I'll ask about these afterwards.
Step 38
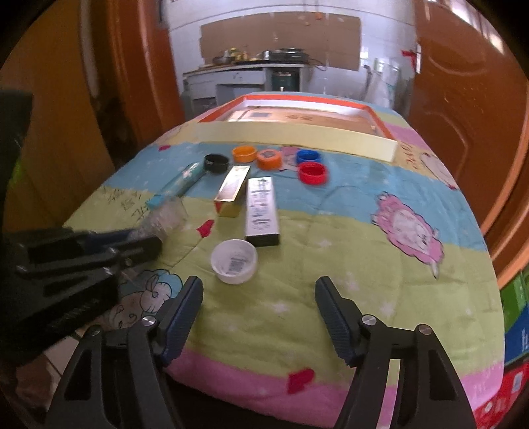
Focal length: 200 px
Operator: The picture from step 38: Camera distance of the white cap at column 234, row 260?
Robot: about 14.1cm
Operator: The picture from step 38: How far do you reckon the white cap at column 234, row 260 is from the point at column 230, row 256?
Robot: about 0.4cm
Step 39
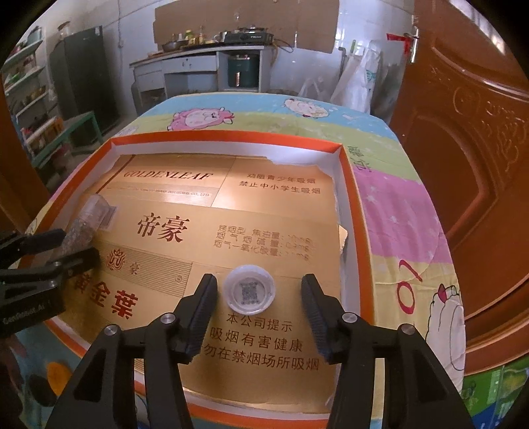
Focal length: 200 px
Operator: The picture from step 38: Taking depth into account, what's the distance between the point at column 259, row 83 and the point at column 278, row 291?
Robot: about 189.7cm
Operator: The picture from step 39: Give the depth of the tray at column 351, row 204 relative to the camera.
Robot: about 14.7cm
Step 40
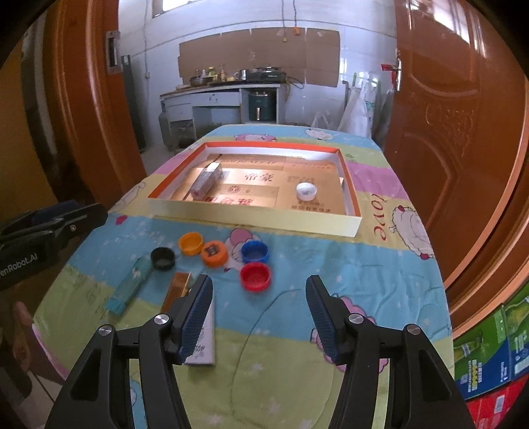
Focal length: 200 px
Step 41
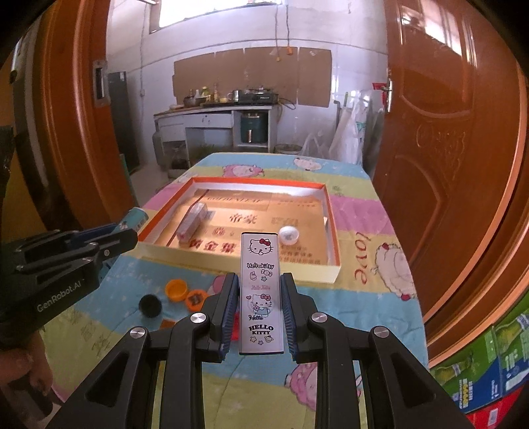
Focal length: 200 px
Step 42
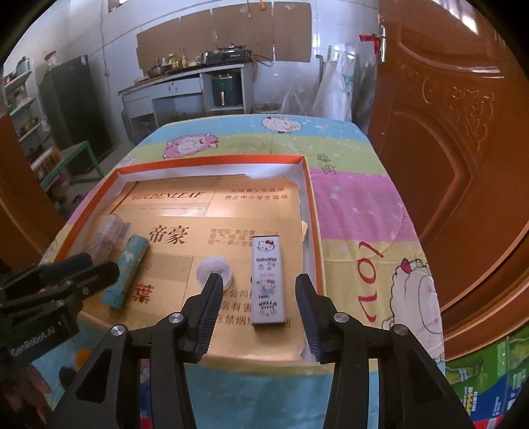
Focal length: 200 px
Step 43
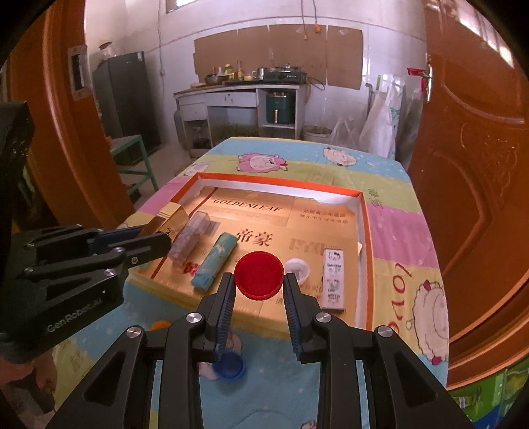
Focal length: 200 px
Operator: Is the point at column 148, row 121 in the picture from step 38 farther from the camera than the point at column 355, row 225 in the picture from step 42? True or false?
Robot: true
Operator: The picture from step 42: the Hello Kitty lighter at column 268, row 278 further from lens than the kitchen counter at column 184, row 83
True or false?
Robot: false
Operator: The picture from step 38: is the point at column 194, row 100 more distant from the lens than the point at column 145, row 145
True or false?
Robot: true
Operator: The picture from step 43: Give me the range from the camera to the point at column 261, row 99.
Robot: about 145.8cm
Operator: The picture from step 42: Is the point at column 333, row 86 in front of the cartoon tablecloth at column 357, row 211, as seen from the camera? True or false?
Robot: false
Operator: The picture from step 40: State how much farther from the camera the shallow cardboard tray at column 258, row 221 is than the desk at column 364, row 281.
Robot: about 6.0cm
